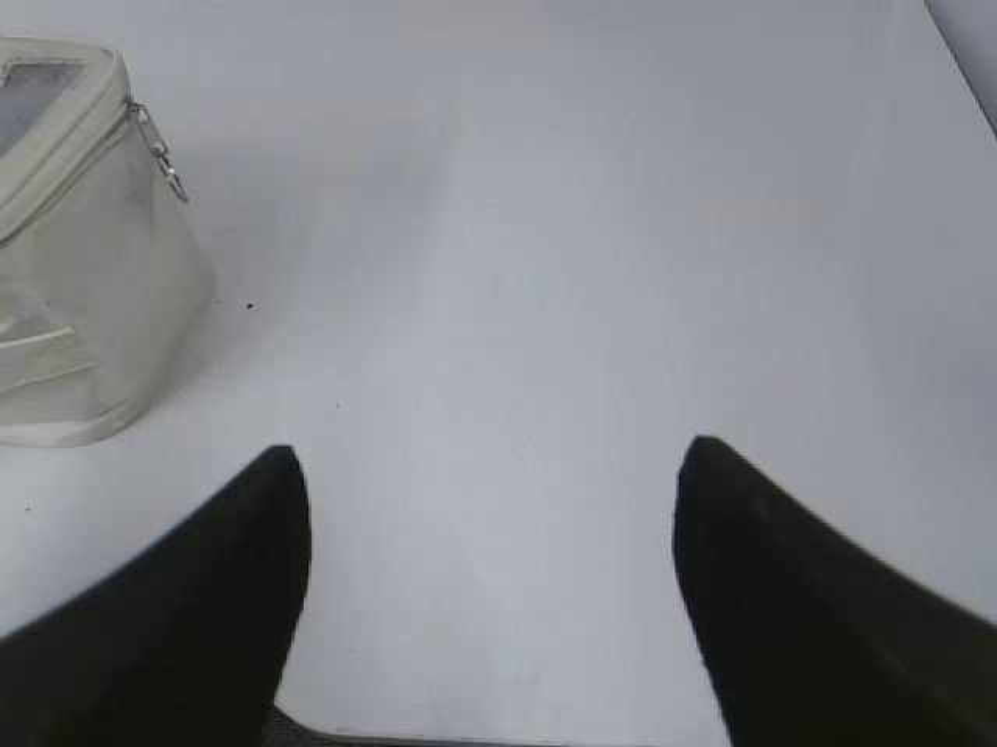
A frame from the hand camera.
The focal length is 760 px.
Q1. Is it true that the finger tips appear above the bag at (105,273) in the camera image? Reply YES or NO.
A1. NO.

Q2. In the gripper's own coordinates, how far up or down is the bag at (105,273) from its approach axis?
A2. In the gripper's frame, the vertical correction needed to align with the bag at (105,273) is 3.8 centimeters down.

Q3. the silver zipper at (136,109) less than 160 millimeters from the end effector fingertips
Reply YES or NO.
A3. NO

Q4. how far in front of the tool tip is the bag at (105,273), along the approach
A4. The bag at (105,273) is 22.7 centimeters ahead.

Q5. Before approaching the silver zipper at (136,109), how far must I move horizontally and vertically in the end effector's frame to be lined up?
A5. Move the gripper 15.0 centimeters to the left and 2.8 centimeters up.

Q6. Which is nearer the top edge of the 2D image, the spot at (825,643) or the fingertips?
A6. The fingertips are nearer the top of the 2D image than the spot at (825,643).

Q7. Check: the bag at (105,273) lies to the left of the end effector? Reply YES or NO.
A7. YES

